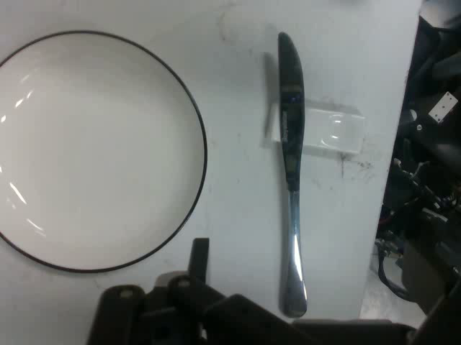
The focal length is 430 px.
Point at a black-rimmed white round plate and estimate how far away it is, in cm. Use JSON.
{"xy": [103, 141], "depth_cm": 35.8}
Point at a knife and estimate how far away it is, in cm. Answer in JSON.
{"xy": [290, 70], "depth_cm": 33.4}
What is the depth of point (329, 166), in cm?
36.4
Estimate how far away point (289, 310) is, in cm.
36.7
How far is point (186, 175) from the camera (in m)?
0.357
